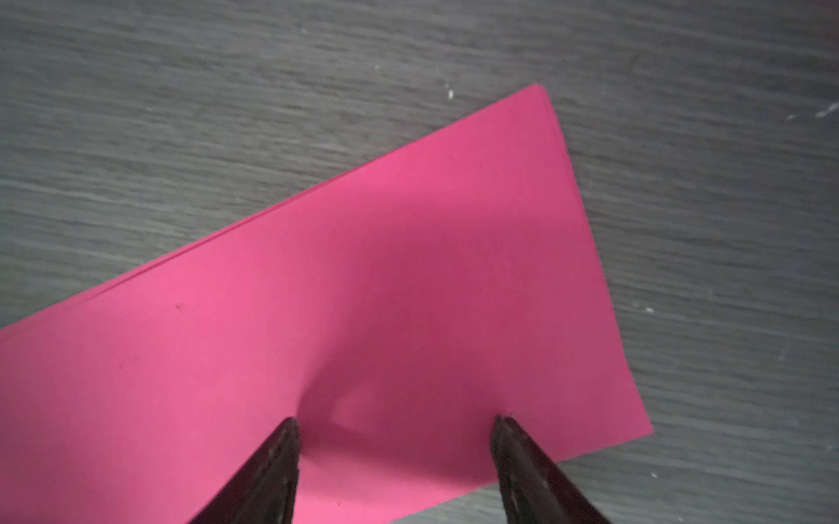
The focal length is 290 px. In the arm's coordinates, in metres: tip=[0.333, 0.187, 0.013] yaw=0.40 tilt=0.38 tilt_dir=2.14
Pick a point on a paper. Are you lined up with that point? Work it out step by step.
Paper: at (400, 308)
Where the gripper would land: (407, 431)
Error right in the image: about -0.002 m
Error up in the image: about 0.038 m
Image right, in the arm's axes = (cos(yaw), sin(yaw)) = (cos(0.40), sin(0.40)) = (0.921, 0.389)
Image up, in the arm's axes = (-sin(yaw), cos(yaw)) = (-0.389, 0.921)
Move = error right * image right + error up * image up = -0.002 * (0.921, 0.389) + 0.038 * (-0.389, 0.921) = (-0.017, 0.034) m
New position = tip + move = (0.333, 0.187) + (-0.017, 0.034) = (0.316, 0.221) m
Distance to move = sqrt((-0.017)^2 + 0.034^2) = 0.038 m
Lined up (within 0.02 m)? 0.038 >= 0.02, so no
